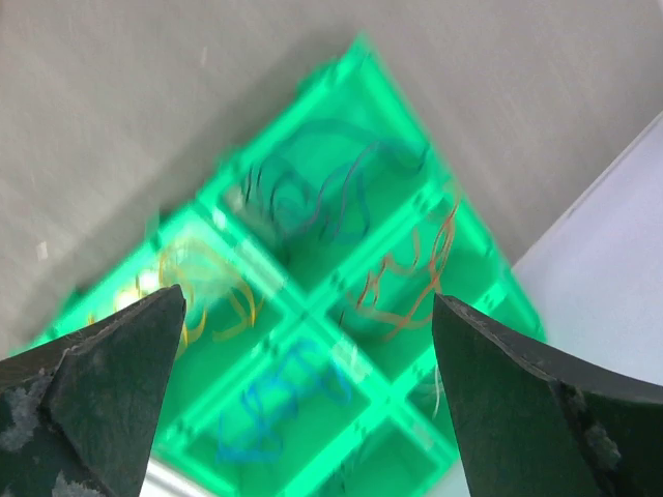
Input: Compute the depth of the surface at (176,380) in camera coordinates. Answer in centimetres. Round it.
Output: About 37 centimetres.
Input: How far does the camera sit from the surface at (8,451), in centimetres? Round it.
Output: 6 centimetres or so.
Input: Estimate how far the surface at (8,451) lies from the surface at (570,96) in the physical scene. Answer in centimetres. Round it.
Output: That's roughly 55 centimetres.
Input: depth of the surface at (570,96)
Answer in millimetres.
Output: Looks like 480 millimetres.
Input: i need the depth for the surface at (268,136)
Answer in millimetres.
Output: Its depth is about 298 millimetres.
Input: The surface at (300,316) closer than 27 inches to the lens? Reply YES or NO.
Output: YES
